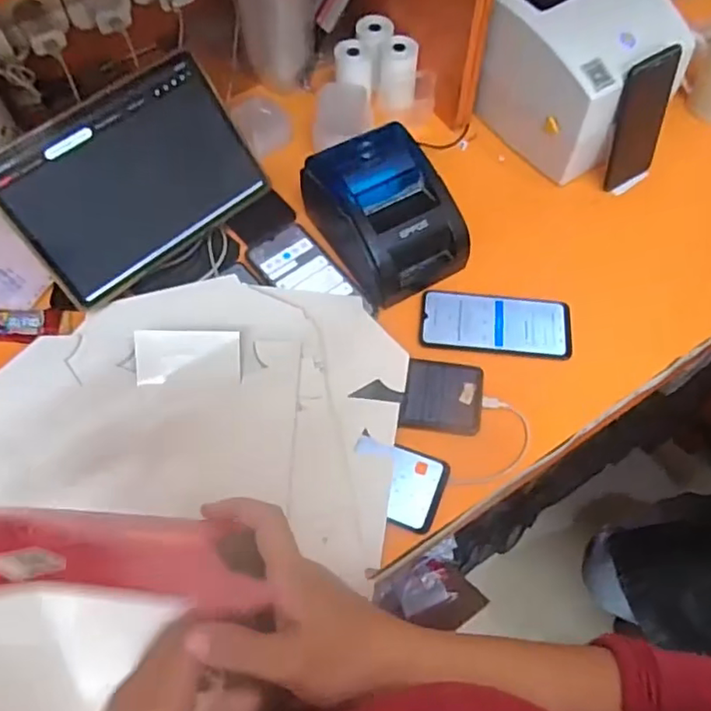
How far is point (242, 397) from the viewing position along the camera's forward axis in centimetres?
62.0

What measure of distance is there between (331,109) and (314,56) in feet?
0.432

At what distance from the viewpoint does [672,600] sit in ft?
3.034

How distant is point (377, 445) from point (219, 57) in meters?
0.680

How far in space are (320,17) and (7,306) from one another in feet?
1.875

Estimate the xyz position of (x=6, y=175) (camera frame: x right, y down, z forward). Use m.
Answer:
(-0.334, -0.172, 0.595)

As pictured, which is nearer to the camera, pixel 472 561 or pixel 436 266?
pixel 436 266

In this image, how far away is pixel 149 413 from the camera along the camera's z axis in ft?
2.008

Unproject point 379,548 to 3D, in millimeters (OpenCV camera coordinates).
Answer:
(22, 179, 558)

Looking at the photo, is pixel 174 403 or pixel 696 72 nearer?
pixel 174 403

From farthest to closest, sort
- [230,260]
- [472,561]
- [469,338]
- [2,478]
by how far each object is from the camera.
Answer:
[472,561] > [230,260] > [469,338] > [2,478]

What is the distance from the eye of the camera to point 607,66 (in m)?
0.675

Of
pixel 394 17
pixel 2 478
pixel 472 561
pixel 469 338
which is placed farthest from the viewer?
pixel 472 561

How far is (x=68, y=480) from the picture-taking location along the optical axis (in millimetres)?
575

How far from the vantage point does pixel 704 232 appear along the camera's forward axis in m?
0.882

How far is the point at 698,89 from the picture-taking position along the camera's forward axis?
2.745 feet

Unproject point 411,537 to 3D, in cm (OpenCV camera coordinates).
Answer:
(5.2, 17.2, 56.5)

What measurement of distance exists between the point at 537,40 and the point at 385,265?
31.6cm

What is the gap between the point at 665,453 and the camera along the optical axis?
137.4 centimetres

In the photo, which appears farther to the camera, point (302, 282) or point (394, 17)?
point (394, 17)

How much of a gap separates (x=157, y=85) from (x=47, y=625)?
1.723 feet

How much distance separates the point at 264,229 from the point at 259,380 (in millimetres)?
227

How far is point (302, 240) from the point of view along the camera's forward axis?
0.735 metres
